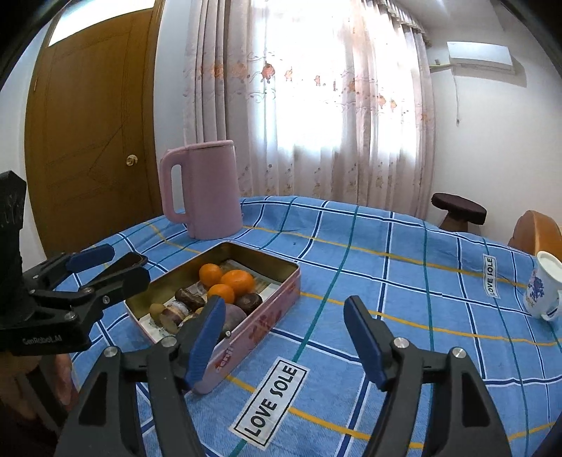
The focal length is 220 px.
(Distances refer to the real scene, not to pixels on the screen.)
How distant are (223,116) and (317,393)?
1100 millimetres

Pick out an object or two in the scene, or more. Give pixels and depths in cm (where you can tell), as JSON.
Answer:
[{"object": "pink jug", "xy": [207, 193], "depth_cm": 43.4}, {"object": "white mug", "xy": [542, 290]}, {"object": "tin", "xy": [261, 321], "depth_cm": 22.1}]

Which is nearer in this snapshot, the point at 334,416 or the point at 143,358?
the point at 143,358

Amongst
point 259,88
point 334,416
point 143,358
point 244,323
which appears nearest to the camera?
point 143,358

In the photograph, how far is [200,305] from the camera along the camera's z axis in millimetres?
249

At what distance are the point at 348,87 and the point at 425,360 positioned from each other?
5.025 ft

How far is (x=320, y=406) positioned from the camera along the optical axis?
0.151m

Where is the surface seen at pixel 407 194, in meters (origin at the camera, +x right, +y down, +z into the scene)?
(1.223, -0.462, 1.828)

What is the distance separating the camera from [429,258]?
340 millimetres

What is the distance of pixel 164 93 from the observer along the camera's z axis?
29.57 inches

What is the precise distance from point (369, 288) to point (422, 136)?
2200mm

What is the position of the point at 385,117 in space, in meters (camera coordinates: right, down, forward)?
(0.836, -1.016, 1.399)

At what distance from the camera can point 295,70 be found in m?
0.957

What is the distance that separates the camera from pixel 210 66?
73.5 cm

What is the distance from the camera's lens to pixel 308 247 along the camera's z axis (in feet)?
1.384

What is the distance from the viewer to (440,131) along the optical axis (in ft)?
5.556

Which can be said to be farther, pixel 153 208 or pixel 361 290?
pixel 153 208

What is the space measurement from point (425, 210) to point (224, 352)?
2.562 metres
